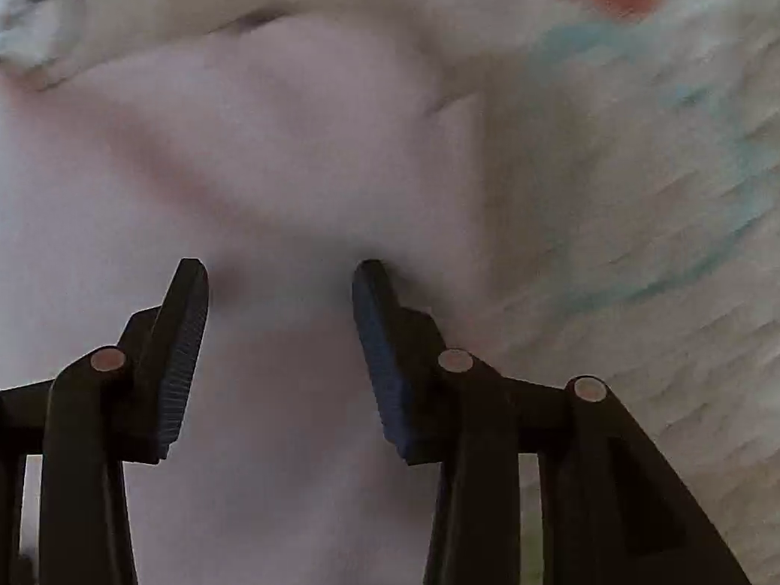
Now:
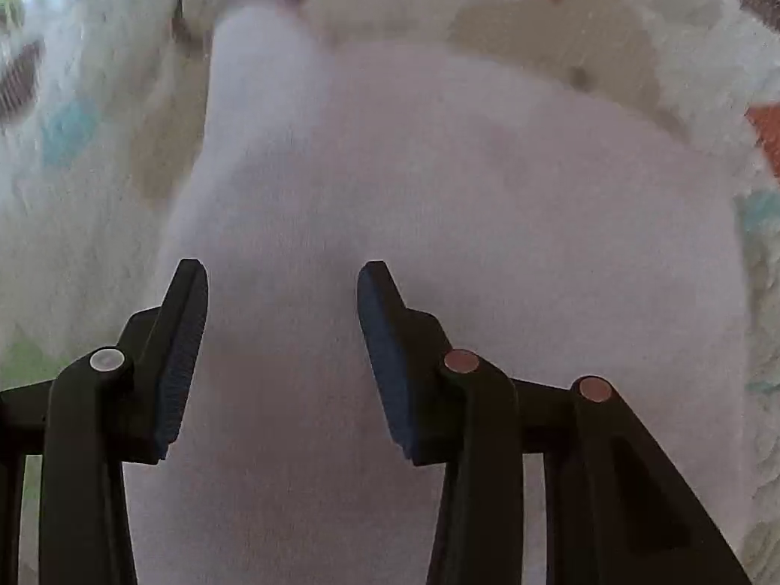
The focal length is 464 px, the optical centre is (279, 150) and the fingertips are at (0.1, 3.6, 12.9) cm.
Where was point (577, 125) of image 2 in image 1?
[239, 71]
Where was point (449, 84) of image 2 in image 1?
[124, 87]
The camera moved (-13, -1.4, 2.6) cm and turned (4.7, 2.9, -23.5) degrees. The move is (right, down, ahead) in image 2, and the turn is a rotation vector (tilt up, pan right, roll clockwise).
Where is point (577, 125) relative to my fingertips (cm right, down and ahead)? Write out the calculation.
Same point in image 1: (239, 71)
Lens distortion: too large to triangulate
Depth by eye ≈ 15.0 cm
Right of the camera ≈ 11.3 cm
Down from the camera ≈ -1.0 cm
From the fingertips = (right, down, depth) − fingertips = (11.3, -1.0, 15.0) − (0.1, 3.6, 12.9) = (11.2, -4.6, 2.1) cm
Would the fingertips close on that exact spot? no
